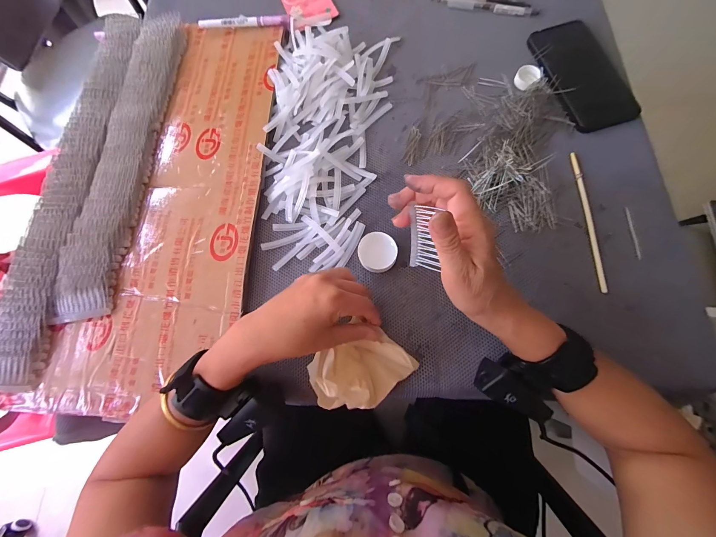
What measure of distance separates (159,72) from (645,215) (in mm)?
651

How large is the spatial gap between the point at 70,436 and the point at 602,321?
627mm

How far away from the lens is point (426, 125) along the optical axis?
0.397 m

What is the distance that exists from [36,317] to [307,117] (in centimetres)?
39.9

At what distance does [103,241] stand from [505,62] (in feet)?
1.847

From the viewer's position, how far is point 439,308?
0.332 m

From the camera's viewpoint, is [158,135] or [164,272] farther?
[158,135]

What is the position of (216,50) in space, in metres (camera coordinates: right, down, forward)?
(-0.210, -0.322, 0.451)

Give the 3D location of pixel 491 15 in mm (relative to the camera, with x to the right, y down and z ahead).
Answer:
(190, -361, 436)

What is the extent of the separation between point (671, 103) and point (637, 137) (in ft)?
6.310

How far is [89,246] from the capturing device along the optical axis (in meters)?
0.362

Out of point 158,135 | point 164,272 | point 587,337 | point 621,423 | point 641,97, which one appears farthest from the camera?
point 641,97

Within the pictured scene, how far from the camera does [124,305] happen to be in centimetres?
35.3

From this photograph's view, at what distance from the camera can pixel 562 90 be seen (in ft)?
1.265

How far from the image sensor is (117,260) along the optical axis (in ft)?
1.191

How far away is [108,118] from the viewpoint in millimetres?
416

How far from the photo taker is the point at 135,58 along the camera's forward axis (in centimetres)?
44.0

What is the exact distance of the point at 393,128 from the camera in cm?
40.2

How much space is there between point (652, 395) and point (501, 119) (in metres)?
0.330

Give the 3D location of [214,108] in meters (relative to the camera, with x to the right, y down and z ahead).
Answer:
(-0.197, -0.220, 0.419)

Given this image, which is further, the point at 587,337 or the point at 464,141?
the point at 464,141

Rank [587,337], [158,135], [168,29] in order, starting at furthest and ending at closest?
[168,29], [158,135], [587,337]

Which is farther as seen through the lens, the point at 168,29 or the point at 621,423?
the point at 168,29
